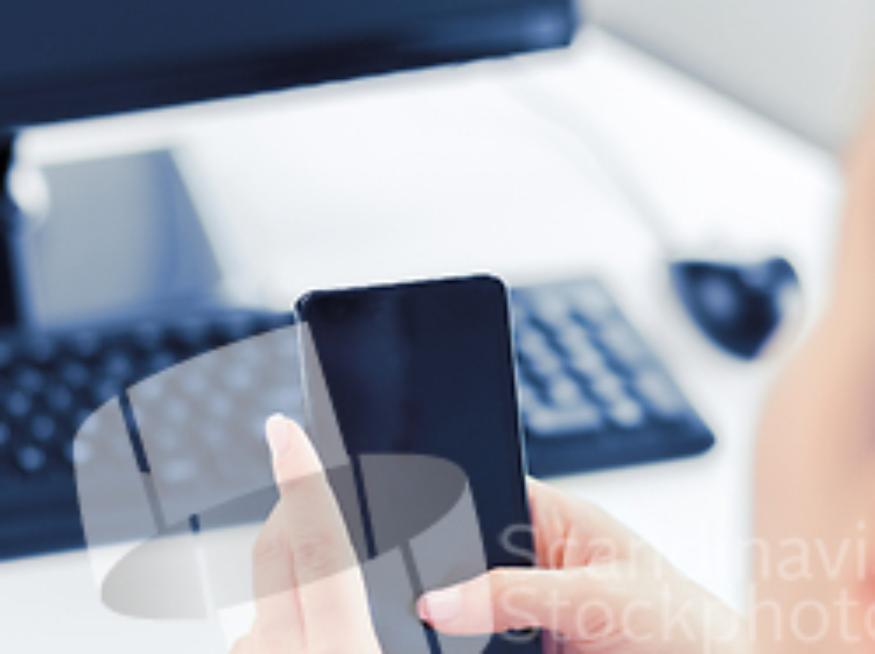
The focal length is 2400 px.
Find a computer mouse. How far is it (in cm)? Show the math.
Position in the image: (736, 299)
Opposite edges: (677, 288), (792, 309)
Apparent size = sqrt((792 - 677)**2 + (309 - 288)**2) = 117 px
Real size ~ 5.4 cm
Distance from the camera = focal length * real size / apparent size = 2400 * 5.4 / 117 = 110.8 cm
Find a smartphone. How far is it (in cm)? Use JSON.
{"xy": [425, 463], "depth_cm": 89.9}
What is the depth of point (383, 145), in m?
1.289
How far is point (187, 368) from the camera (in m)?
1.030
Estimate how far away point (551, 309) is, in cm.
109.4
